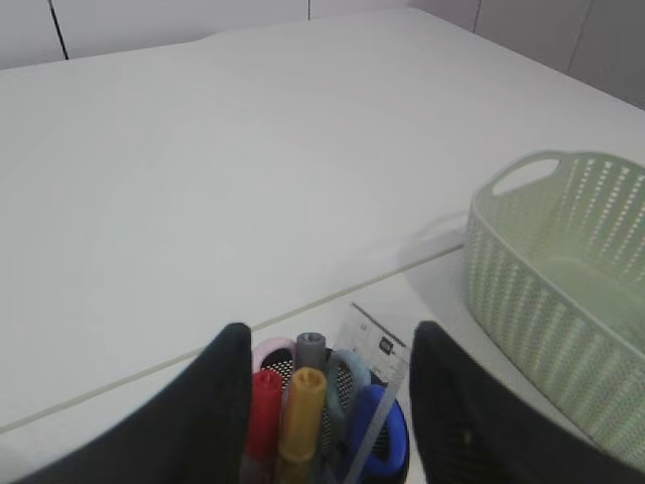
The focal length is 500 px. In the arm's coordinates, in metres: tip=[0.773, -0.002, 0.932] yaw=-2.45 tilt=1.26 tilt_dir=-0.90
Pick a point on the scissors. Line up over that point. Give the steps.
Scissors: pixel (379, 434)
Where the gripper would land: below the image
Error right in the image: about 0.021 m
Error up in the image: about 0.019 m
Image right, in the arm's axes = (cos(yaw), sin(yaw)) = (cos(-2.45), sin(-2.45)) = (-0.770, -0.638)
Image up, in the arm's axes = (-sin(yaw), cos(yaw)) = (0.638, -0.770)
Move = error right * image right + error up * image up = 0.021 * (-0.770, -0.638) + 0.019 * (0.638, -0.770) = (-0.004, -0.028) m
New position = tip + move = (0.773, -0.002) + (-0.004, -0.028) = (0.769, -0.030) m
Length of the move = sqrt((-0.004)^2 + (-0.028)^2) = 0.028 m
Lined up already (within 0.02 m)? 0.028 >= 0.02, so no
